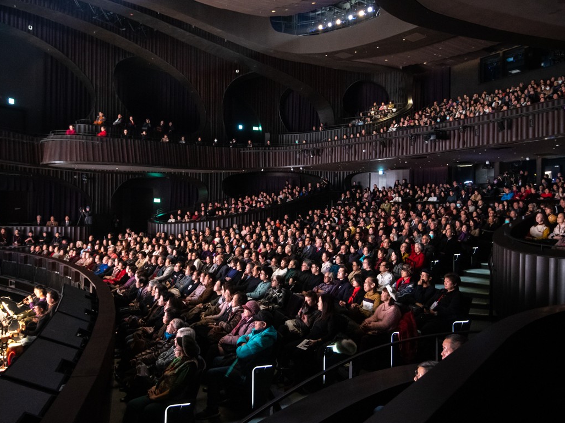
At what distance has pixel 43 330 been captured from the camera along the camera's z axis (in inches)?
128

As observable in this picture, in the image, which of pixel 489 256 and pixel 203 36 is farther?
pixel 203 36

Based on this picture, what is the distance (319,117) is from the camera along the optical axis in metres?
18.7

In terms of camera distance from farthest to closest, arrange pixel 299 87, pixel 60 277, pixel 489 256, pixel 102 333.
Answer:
pixel 299 87
pixel 60 277
pixel 489 256
pixel 102 333

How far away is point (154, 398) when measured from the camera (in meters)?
3.29

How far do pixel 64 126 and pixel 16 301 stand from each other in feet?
23.8

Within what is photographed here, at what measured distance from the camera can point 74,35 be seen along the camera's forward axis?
1473 centimetres

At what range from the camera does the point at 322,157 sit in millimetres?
14900

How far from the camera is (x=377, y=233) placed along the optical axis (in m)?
8.66

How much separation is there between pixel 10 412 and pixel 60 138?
12342mm

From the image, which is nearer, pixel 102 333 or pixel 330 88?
pixel 102 333

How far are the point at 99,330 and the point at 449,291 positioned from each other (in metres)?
3.13

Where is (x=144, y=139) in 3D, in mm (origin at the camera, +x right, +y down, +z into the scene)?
(-4289, -2240, 14189)

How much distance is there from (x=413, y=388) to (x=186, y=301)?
16.6 ft

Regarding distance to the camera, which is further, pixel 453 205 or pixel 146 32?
pixel 146 32

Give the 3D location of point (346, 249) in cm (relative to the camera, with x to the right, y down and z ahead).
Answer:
(101, 60, 721)

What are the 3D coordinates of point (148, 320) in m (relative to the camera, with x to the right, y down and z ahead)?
(-1.67, 1.37, 5.69)

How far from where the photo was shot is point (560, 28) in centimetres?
811

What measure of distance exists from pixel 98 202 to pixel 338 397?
1567 cm

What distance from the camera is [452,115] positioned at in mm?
11665

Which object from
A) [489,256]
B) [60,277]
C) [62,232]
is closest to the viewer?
[489,256]

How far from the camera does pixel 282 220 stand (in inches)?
548

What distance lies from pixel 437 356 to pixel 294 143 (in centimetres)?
1380
